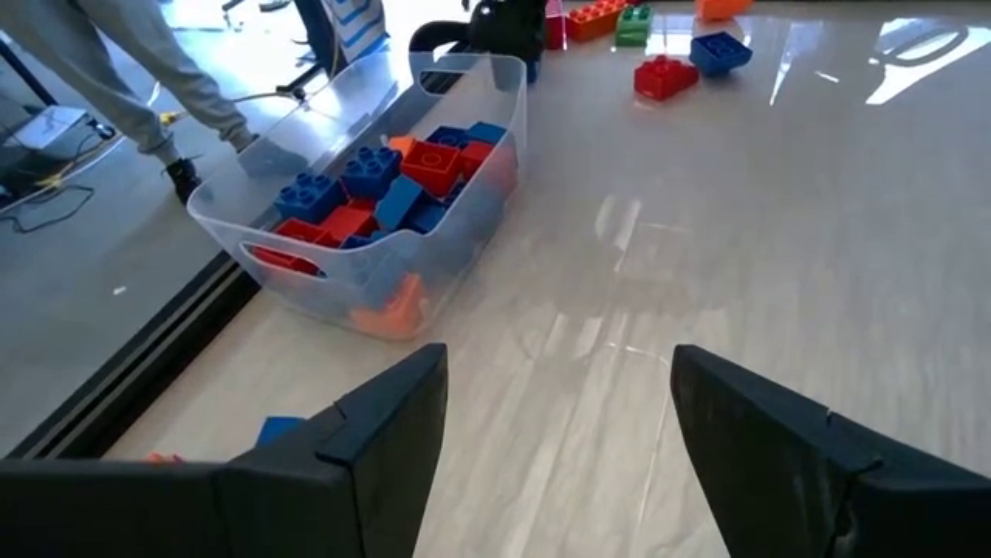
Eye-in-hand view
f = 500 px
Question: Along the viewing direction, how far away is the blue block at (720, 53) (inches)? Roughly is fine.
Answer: 17 inches

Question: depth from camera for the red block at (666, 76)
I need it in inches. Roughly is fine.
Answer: 17 inches

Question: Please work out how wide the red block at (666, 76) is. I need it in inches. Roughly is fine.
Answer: 2 inches

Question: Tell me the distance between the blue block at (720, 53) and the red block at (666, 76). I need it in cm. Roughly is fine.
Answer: 6 centimetres

